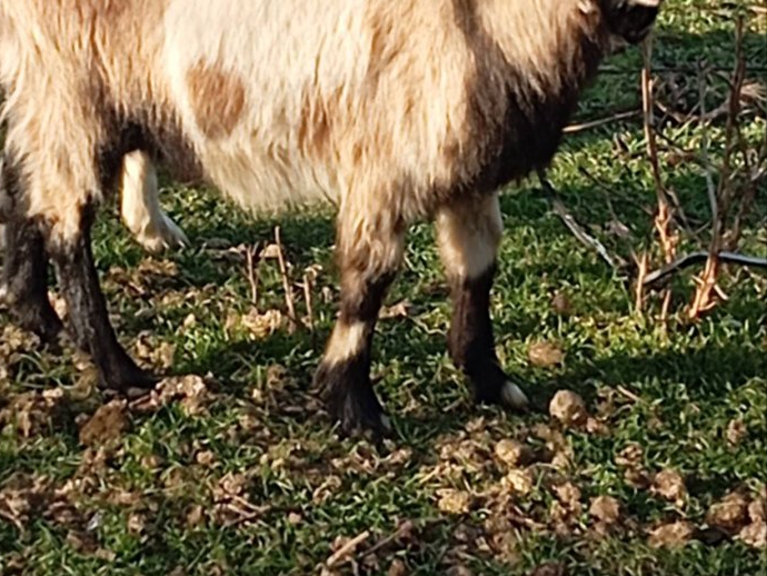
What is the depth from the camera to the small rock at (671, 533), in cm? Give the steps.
Edge pixels: (648, 541), (695, 529)
Actual size parallel to the image plane ≈ 11.6 cm
Size in the image = sqrt((695 - 648)^2 + (541 - 529)^2) = 49 px
Focal length ≈ 1620 px
Depth = focal length * actual size / size in the image = 1620 * 11.6 / 49 = 383.5 cm
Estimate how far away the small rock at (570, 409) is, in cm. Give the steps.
Edge pixels: (548, 407), (585, 407)
Actual size parallel to the image plane ≈ 10.1 cm
Size in the image = 585 - 548 = 37 px
Depth = focal length * actual size / size in the image = 1620 * 10.1 / 37 = 442.2 cm
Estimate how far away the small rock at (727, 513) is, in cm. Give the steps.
Edge pixels: (706, 516), (749, 516)
Actual size parallel to the image plane ≈ 10.7 cm
Size in the image = 749 - 706 = 43 px
Depth = focal length * actual size / size in the image = 1620 * 10.7 / 43 = 403.1 cm
